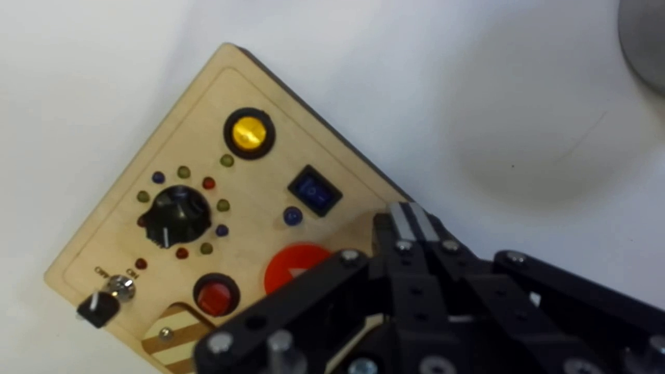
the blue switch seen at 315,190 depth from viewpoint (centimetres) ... 16.8
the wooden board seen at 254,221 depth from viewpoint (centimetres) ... 17.3
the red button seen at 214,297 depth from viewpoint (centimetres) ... 17.6
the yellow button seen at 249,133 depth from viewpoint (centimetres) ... 16.3
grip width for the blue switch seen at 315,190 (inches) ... 0.8
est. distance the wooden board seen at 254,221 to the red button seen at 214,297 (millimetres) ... 41
